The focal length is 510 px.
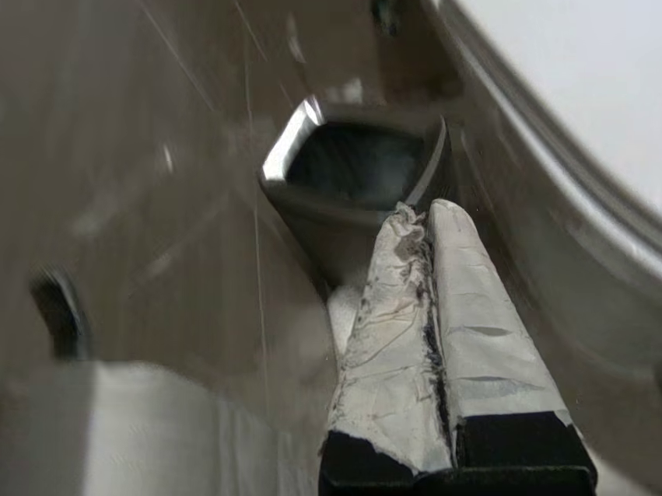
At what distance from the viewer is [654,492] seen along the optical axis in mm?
588

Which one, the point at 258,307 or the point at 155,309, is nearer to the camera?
the point at 155,309

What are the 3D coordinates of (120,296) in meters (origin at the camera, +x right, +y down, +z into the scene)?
(-0.148, 0.034, 0.366)

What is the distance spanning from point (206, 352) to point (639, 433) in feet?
1.860

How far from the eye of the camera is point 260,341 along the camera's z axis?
532 millimetres

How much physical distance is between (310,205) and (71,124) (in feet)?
0.998

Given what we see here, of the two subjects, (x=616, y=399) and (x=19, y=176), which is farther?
(x=616, y=399)

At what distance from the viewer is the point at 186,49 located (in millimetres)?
568

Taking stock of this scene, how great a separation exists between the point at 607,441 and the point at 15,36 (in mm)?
755

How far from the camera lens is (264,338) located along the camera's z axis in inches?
21.31

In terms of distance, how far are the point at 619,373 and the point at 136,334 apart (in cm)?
63.1

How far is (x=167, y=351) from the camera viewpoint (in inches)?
15.59

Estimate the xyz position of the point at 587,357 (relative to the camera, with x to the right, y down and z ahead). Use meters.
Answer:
(0.369, 0.158, 0.693)

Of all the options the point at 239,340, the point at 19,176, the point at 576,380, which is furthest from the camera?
the point at 576,380

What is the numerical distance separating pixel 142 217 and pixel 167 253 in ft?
0.121

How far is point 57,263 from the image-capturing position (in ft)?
1.067

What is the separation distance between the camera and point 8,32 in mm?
342

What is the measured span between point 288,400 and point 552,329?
420mm

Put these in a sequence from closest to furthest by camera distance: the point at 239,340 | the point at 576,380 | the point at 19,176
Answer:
the point at 19,176 → the point at 239,340 → the point at 576,380

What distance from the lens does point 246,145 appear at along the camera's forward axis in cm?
65.1

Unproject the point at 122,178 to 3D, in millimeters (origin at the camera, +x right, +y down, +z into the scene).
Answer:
(-161, -54, 404)

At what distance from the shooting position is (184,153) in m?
0.503

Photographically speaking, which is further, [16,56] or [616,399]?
[616,399]
